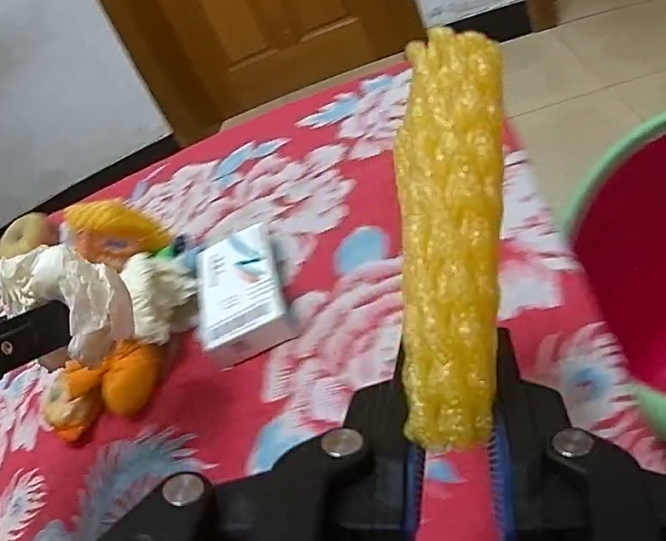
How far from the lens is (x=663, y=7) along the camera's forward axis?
4.468ft

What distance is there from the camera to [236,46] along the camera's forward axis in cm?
182.5

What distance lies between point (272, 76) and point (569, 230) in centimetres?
179.9

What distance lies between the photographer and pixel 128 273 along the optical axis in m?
0.303

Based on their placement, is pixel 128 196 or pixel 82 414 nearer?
pixel 82 414

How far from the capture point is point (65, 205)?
2.082 meters

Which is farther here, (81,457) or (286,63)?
(286,63)

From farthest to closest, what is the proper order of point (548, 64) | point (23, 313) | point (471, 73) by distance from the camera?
point (548, 64) → point (23, 313) → point (471, 73)

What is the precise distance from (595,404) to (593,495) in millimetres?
139

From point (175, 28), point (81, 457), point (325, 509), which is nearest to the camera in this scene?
point (325, 509)

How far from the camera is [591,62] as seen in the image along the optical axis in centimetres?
130.7

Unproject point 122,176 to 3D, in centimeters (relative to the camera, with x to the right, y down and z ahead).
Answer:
(-86.8, -34.8, 198.4)

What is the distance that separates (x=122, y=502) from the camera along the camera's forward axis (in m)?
0.252

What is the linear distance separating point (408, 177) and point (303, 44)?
1.900 meters

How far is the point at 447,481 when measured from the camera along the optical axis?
0.192 metres

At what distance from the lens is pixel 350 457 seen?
0.079m

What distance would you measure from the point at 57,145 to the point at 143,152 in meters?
0.398

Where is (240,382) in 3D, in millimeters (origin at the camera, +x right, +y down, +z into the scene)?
(-51, 60, 277)

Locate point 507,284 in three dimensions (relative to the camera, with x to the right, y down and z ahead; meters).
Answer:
(0.084, 0.007, 0.244)

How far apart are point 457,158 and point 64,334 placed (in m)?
0.182

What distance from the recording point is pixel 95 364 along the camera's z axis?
0.677 feet
